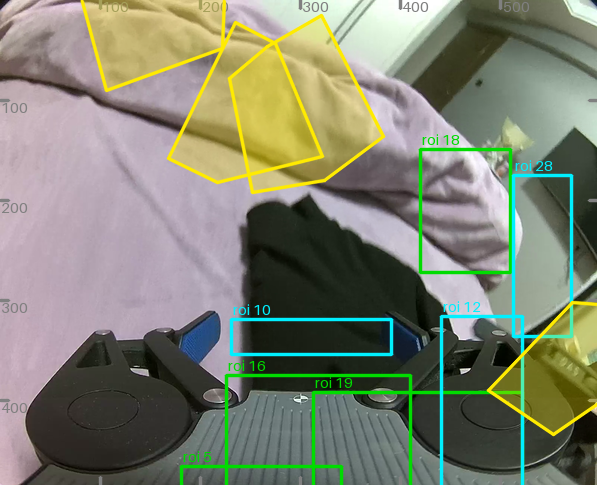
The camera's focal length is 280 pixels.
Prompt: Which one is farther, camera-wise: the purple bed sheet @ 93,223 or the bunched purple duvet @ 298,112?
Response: the bunched purple duvet

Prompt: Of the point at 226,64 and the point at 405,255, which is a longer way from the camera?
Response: the point at 405,255

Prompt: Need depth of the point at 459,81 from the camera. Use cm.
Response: 234.6 centimeters

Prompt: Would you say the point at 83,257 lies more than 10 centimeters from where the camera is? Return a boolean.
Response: true

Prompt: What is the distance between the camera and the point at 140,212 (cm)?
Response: 22.0 centimeters

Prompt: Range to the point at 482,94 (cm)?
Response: 206.5 centimeters

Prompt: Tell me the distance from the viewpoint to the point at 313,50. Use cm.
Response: 38.9 centimeters

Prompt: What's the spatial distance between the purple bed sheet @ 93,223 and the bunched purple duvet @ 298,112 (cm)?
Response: 28.4 centimeters

